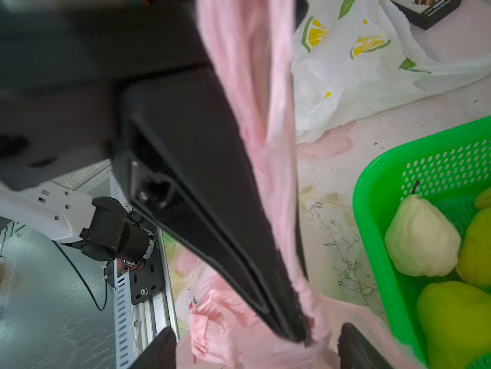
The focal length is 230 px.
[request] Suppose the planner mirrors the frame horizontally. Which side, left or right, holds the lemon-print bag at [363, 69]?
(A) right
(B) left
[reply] B
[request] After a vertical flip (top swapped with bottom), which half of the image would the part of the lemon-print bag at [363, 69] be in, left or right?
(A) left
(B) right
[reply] B
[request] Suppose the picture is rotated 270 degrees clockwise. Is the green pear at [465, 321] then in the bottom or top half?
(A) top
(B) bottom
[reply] A
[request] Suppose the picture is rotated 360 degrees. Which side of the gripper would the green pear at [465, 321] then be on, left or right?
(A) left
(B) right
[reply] B
